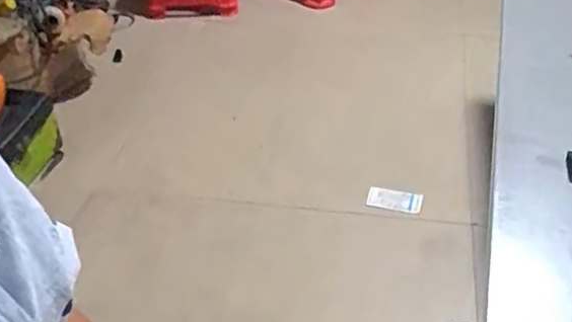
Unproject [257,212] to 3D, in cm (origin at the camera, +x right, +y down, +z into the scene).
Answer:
(-5.6, 10.1, 124.6)

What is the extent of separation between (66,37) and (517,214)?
53.09 inches

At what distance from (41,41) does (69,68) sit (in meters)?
0.098

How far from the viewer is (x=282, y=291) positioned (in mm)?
1127

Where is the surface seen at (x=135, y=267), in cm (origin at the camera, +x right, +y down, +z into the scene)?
(-29.2, 20.8, 124.8)

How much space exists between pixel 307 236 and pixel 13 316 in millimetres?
943

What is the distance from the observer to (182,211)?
131.9cm

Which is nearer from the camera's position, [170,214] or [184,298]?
[184,298]

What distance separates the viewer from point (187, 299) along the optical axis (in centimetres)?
116.3

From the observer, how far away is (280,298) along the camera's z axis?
111.8cm

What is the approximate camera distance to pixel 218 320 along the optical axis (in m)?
1.115

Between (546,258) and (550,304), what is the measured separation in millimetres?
44

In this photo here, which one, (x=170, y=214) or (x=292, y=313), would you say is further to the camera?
(x=170, y=214)

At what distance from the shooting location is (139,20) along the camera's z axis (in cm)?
201.3

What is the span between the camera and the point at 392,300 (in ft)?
3.578

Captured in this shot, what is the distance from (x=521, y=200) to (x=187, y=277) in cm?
82.9

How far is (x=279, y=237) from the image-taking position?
1.193 meters

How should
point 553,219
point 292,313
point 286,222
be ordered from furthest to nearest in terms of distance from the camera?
point 286,222 > point 292,313 > point 553,219

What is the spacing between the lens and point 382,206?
127.9 centimetres

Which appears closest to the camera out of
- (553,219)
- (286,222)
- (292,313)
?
(553,219)

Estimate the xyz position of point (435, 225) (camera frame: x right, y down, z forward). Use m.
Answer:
(0.295, 0.126, 1.206)

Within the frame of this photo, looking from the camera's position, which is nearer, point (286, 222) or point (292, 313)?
point (292, 313)

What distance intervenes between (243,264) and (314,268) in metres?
0.136
